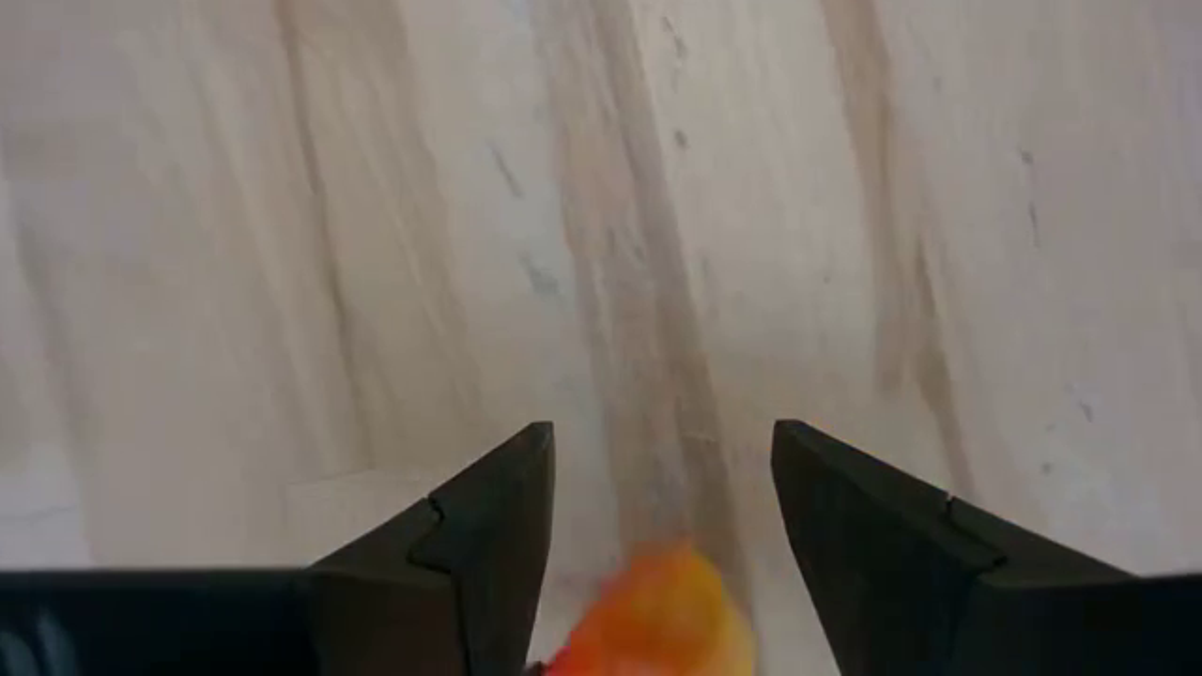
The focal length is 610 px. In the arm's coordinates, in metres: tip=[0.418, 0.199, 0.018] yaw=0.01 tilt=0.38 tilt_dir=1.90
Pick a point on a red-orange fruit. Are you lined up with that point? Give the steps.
Red-orange fruit: at (647, 611)
Going straight down, the gripper lands at: (664, 432)
Gap right in the picture ≈ -0.002 m
Gap up in the picture ≈ -0.032 m
Picture right, in the arm's axes = (cos(yaw), sin(yaw)) = (cos(0.01), sin(0.01)) = (1.000, 0.010)
Picture up, in the arm's axes = (-sin(yaw), cos(yaw)) = (-0.010, 1.000)
Move = gap right × picture right + gap up × picture up = -0.002 × (1.000, 0.010) + (-0.032) × (-0.010, 1.000) = (-0.002, -0.032) m
Goal = tip + move = (0.418, 0.199) + (-0.002, -0.032) = (0.416, 0.167) m
Length of the move = √((-0.002)² + (-0.032)²) = 0.032 m
Lined up (within 0.02 m)? 0.032 ≥ 0.02, so no
